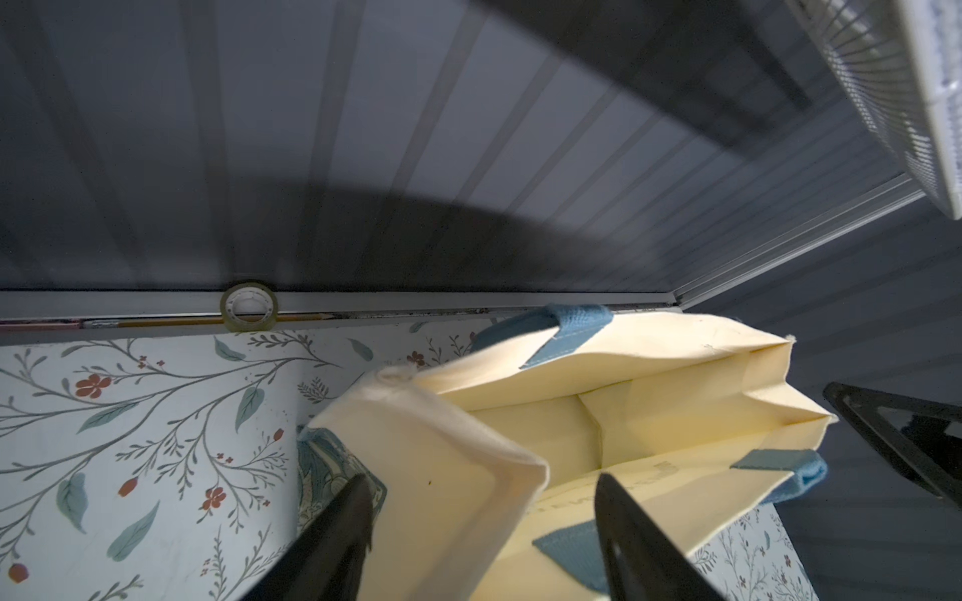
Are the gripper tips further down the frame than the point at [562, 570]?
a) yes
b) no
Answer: b
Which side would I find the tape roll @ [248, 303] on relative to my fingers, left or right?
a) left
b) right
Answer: a
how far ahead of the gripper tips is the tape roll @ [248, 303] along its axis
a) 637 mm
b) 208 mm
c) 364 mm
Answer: b
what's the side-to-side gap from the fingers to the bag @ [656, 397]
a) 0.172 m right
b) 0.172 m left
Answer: a
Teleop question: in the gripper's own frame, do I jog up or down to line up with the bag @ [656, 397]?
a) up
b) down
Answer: b
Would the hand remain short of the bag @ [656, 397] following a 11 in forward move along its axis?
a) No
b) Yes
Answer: a
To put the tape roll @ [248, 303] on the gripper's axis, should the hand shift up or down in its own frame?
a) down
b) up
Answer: a
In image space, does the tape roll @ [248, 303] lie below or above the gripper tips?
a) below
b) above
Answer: b
